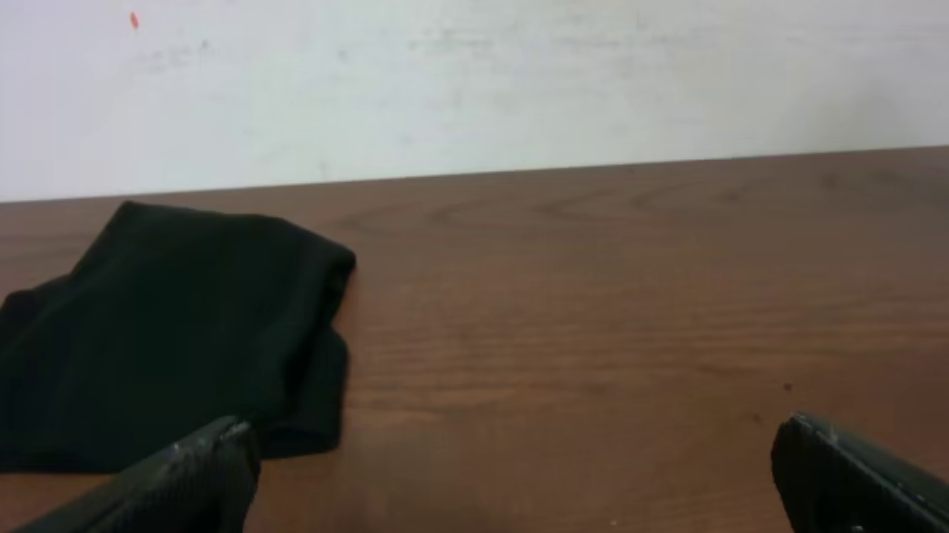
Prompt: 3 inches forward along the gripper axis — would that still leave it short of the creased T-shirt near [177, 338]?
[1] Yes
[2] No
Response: 1

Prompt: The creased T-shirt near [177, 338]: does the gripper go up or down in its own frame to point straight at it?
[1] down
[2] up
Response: 1

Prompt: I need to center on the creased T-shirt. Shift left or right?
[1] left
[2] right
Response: 1

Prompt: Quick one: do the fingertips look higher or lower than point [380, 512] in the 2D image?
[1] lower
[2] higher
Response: 2

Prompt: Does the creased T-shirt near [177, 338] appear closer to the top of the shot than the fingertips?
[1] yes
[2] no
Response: 1

